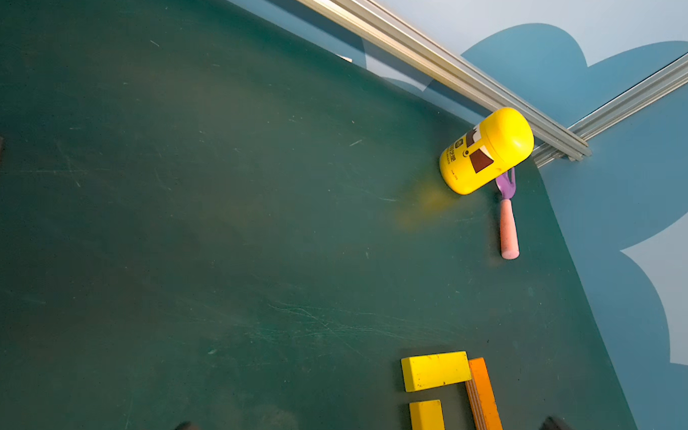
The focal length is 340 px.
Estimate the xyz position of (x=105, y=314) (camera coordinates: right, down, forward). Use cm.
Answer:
(-14.0, 5.6, 21.2)

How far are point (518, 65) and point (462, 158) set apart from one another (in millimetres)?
199

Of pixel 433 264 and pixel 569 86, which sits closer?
pixel 433 264

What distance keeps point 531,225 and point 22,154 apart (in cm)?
64.9

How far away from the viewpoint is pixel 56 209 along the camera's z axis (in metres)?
0.219

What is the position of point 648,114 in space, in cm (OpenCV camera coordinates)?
(56.9, -17.5, 58.9)

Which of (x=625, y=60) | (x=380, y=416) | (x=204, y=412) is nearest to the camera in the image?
(x=204, y=412)

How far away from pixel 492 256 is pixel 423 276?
158mm

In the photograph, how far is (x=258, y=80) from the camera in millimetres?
351

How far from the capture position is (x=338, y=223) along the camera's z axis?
33.6 centimetres

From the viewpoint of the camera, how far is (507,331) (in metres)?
0.430

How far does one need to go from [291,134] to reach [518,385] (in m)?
0.389

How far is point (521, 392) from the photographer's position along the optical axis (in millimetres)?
400

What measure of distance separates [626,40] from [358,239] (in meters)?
0.524

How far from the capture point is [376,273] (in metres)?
0.340

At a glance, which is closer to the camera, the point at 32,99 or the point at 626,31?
the point at 32,99

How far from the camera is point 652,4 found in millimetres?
447

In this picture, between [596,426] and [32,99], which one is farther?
[596,426]

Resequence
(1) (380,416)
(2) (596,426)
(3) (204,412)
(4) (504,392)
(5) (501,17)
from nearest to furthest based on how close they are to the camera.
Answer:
(3) (204,412) < (1) (380,416) < (4) (504,392) < (5) (501,17) < (2) (596,426)

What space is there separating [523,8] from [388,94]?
20.0 cm

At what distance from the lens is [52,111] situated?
0.239m

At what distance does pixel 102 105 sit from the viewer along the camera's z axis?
0.258m

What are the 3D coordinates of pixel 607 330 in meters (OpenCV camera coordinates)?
(0.512, 0.208, 0.607)
